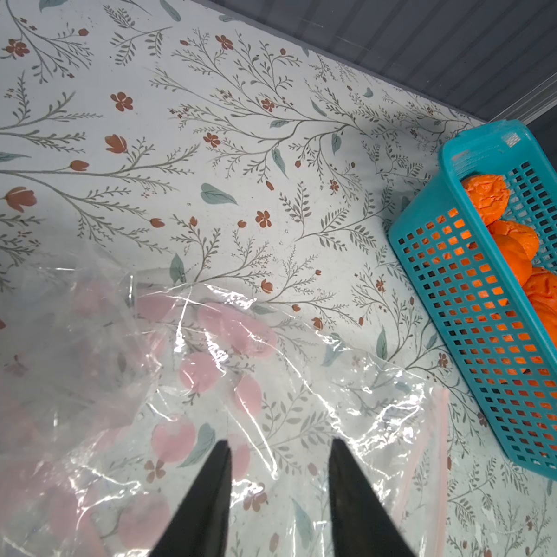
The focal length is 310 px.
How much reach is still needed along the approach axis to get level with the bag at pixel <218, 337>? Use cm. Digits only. 12.4
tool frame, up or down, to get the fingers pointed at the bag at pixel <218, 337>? down
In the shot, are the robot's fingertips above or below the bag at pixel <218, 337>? Below.
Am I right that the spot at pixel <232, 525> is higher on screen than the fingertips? No.
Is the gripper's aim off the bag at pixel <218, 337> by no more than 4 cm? No.
